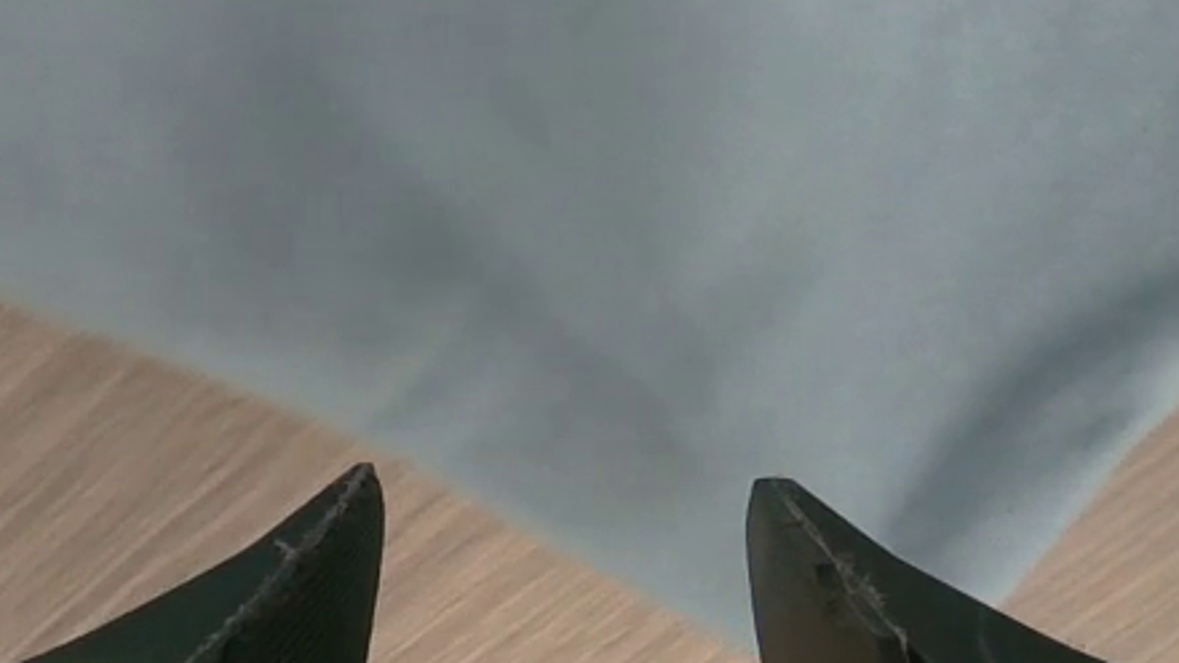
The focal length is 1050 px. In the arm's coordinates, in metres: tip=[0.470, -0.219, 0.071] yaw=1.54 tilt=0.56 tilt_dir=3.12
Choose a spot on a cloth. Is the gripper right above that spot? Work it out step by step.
Cloth: pixel (632, 113)
Going straight down, the gripper lands at: (577, 375)
Gap right in the image ≈ 0.010 m
Gap up in the image ≈ 0.048 m
Image right, in the arm's axes = (cos(yaw), sin(yaw)) = (cos(1.54), sin(1.54)) = (0.031, 1.000)
Image up, in the arm's axes = (-sin(yaw), cos(yaw)) = (-1.000, 0.031)
Move = gap right × image right + gap up × image up = 0.010 × (0.031, 1.000) + 0.048 × (-1.000, 0.031) = (-0.048, 0.011) m
New position = tip + move = (0.470, -0.219) + (-0.048, 0.011) = (0.422, -0.208) m
Length of the move = √((-0.048)² + 0.011²) = 0.049 m
Lined up (within 0.02 m)? 0.049 ≥ 0.02, so no
